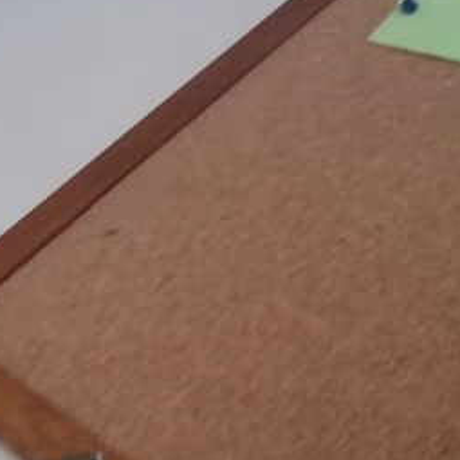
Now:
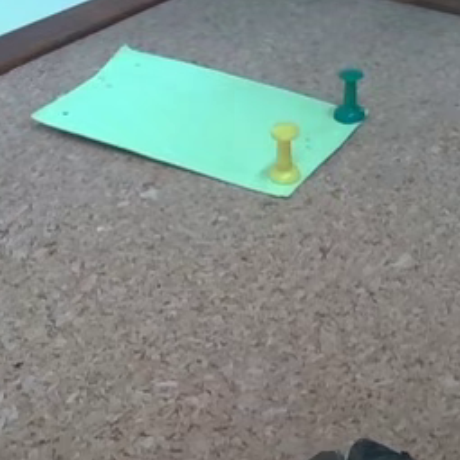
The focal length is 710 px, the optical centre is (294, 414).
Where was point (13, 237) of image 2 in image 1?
[377, 114]
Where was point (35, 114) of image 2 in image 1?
[370, 36]
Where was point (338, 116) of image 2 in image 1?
out of view
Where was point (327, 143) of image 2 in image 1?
out of view
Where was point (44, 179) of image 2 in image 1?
[384, 77]
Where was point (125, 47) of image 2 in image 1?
out of view
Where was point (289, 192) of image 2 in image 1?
out of view
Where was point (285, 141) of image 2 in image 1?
out of view
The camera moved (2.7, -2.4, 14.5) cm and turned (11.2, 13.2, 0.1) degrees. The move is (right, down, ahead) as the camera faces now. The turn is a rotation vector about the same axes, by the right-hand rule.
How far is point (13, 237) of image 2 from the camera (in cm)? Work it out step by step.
Match in image 1: (377, 114)
Lens distortion: small
Without the rotation = (377, 114) rotated by (-11.2, -13.2, -0.1) degrees = (212, 267)
Shift in x = 212 − 13 = 199 px
Pixels from centre = 212 − 294 = -82 px
Depth = (focal length × move right − pixels from centre × move ahead) / shift = (710 × 2.7 − (-82) × 14.5) / 199 = (1917 − (-1189)) / 199 = 3106 / 199 = 15.6 cm
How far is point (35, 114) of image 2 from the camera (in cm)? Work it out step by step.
Match in image 1: (370, 36)
Lens distortion: too large to triangulate
Estimated depth ≈ 19.0 cm
